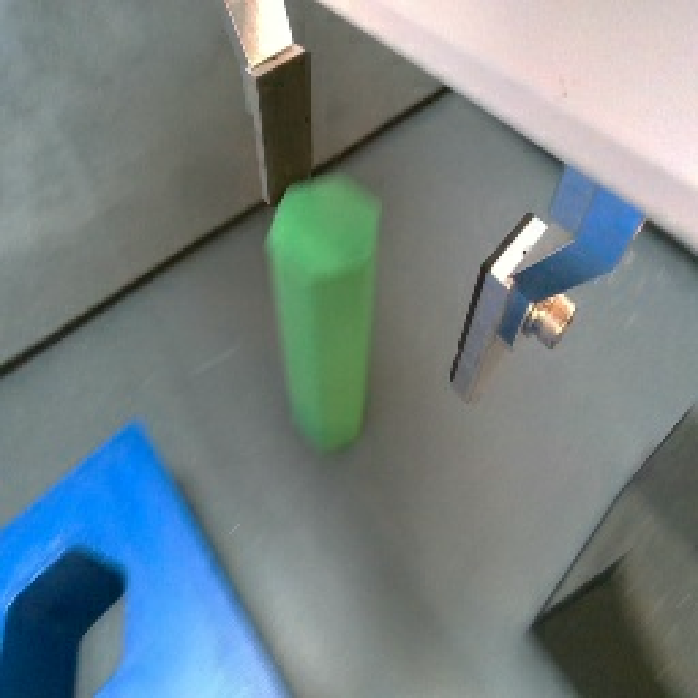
From this vantage point, how far off is the spot at column 159, row 489? Reply in plain English.
=> Roughly 0.163 metres from the viewpoint.
The spot at column 693, row 361 closer than the spot at column 568, row 85?
=> No.
What is the distance between the camera and the spot at column 549, row 83? Reply in plain English.
=> The depth is 0.064 metres.
How far into the scene is the spot at column 77, row 83, counting from the camera? Reply in plain English.
=> 0.245 metres or so.
depth of the spot at column 83, row 154 relative to the spot at column 492, row 25, how much more
Reply in plain English.
=> I'd say 0.181 metres.
How far would I have to move to get from the spot at column 549, row 83 to the spot at column 83, row 154 in a straight line? Reply in plain English.
=> About 0.267 metres apart.
